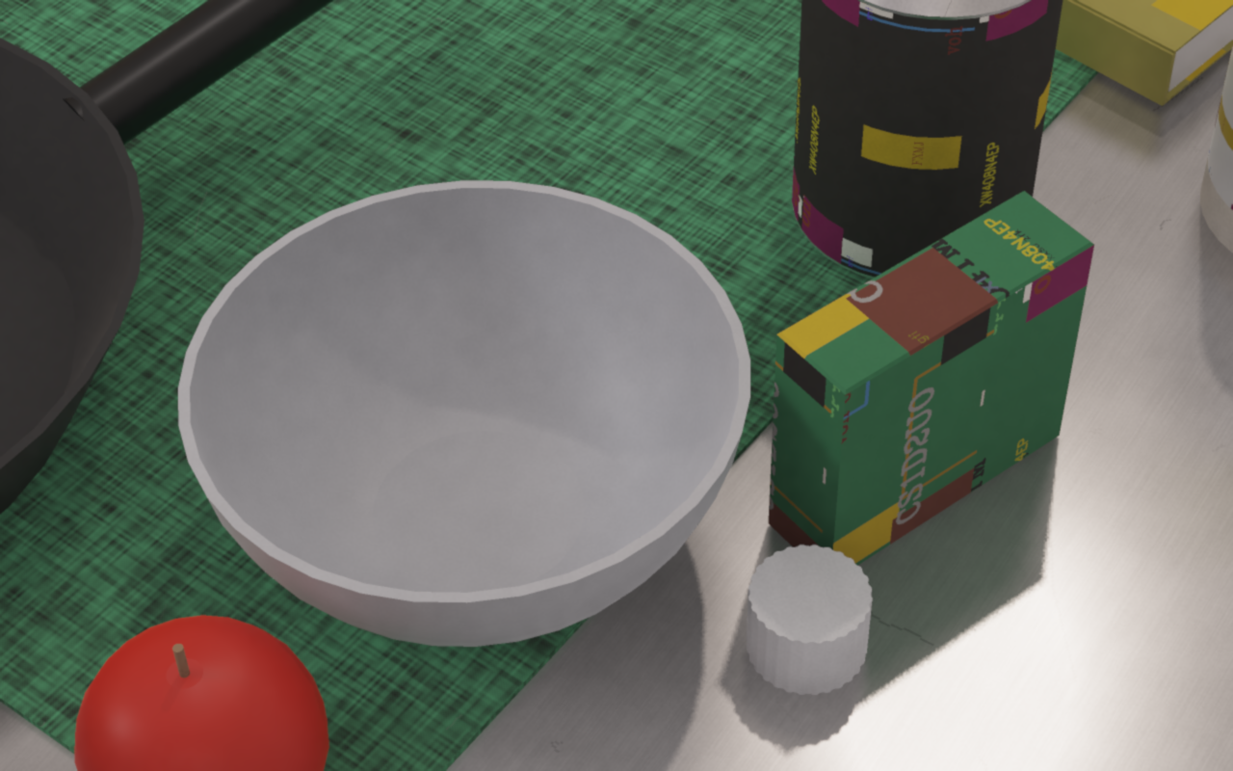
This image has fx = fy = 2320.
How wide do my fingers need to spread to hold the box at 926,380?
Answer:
Roughly 10.1 cm
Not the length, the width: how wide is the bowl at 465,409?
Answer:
Roughly 14.5 cm
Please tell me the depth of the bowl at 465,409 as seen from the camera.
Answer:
Roughly 66.7 cm
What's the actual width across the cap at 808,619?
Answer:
Roughly 3.1 cm
